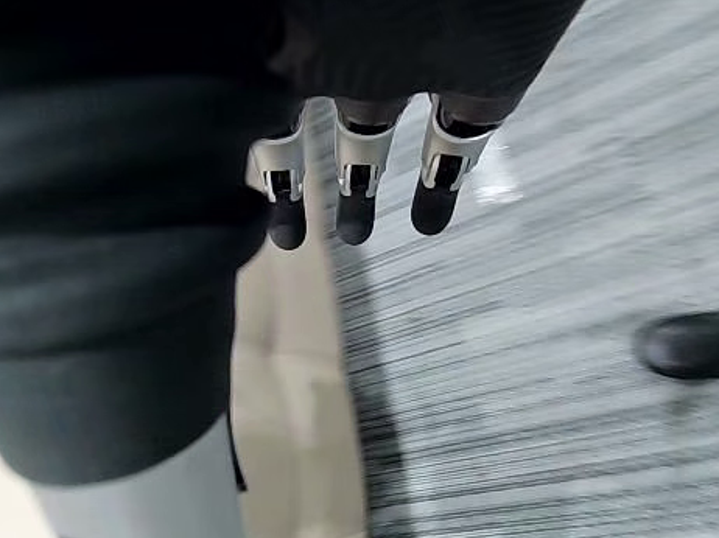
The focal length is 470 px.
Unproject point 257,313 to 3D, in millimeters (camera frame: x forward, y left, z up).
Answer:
(450, 99, -44)

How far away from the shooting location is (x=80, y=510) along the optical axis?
0.178 feet

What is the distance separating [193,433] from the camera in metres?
0.058

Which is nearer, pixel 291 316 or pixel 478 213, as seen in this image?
pixel 291 316

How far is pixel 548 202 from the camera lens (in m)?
0.602

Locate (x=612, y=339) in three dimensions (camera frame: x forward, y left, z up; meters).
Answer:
(0.538, -0.277, -0.079)

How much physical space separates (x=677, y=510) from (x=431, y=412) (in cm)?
25.9

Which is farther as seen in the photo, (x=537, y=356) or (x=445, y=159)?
(x=537, y=356)

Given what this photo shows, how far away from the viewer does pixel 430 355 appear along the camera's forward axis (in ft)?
2.044

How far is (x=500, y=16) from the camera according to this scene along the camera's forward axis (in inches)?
2.69

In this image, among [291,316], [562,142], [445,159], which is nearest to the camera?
[445,159]

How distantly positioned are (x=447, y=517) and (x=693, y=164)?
48.7 centimetres

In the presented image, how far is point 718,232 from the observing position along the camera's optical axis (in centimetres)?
51.6

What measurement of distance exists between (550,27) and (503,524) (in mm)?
588

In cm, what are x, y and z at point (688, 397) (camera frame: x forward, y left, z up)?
(49.5, -33.0, -13.0)

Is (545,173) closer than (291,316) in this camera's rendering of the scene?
No

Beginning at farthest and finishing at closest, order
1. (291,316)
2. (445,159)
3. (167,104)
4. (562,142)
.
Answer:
1. (562,142)
2. (291,316)
3. (445,159)
4. (167,104)

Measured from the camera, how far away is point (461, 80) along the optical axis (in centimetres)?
8.2

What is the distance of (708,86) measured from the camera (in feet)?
1.810

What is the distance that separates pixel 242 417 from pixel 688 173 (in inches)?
20.99

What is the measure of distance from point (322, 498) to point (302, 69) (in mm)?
464

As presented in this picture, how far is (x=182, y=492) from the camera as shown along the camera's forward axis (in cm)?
5.8

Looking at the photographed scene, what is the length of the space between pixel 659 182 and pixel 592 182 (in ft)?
0.216
